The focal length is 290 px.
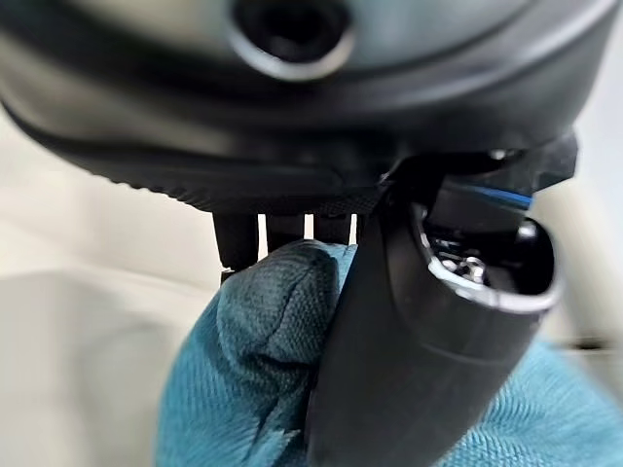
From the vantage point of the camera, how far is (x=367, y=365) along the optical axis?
7.0 centimetres

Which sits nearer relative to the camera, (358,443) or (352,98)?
(352,98)

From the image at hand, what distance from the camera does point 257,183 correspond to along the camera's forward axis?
6.9 cm

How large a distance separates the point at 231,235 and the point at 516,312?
0.093 meters

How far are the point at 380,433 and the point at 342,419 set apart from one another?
10 mm

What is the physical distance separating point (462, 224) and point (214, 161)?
2.12 inches

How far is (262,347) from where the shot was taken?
7.7 cm

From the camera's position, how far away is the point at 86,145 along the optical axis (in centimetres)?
6.1

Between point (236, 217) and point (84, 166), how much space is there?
0.045 meters

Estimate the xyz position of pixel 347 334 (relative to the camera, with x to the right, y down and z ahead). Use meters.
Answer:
(0.005, 0.022, 0.072)

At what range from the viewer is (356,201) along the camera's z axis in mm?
79

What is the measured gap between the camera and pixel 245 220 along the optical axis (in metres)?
0.106

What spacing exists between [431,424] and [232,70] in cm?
8.8

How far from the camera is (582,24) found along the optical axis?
4.3 cm

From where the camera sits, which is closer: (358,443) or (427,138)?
(427,138)

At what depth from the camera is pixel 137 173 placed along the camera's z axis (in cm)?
6.7

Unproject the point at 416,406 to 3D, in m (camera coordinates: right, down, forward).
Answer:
(0.021, 0.038, 0.070)

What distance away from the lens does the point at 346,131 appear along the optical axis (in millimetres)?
57

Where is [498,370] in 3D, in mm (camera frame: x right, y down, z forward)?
(37, 27, 63)
